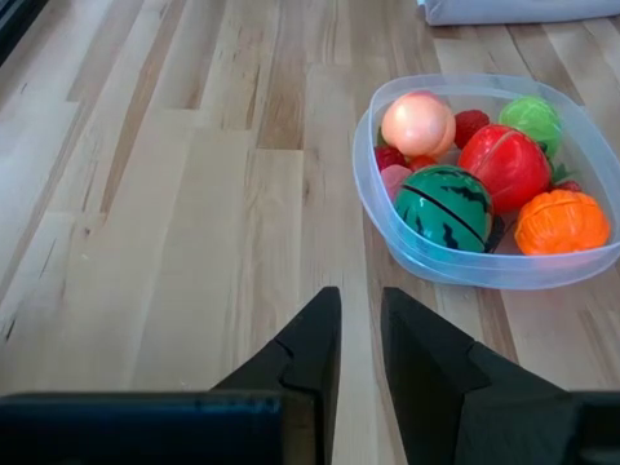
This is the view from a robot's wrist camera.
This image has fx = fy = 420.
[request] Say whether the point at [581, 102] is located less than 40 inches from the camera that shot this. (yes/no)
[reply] Yes.
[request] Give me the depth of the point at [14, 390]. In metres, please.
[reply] 0.229 metres, roughly.
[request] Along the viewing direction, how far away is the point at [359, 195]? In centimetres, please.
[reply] The camera is 30.9 centimetres from the point at [359, 195].
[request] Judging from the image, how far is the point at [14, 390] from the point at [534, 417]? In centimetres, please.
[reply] They're about 26.9 centimetres apart.
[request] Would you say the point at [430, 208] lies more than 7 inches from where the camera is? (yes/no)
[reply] Yes.
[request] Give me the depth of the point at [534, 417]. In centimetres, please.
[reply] Its depth is about 4.1 centimetres.
